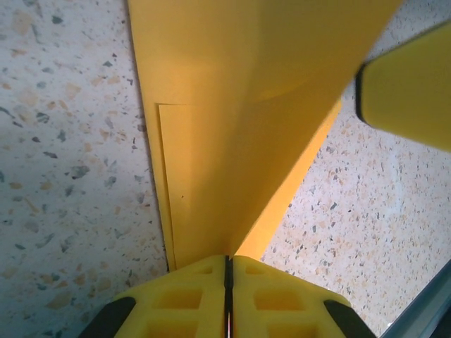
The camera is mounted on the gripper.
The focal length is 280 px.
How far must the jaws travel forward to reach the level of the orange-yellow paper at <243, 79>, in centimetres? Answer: around 3.7 cm
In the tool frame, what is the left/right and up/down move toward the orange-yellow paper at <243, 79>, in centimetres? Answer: right 0.5 cm / up 5.6 cm
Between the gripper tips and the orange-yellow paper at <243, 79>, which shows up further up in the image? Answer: the orange-yellow paper at <243, 79>
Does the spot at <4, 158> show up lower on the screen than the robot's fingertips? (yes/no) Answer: no
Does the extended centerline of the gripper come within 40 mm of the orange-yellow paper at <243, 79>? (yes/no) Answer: no
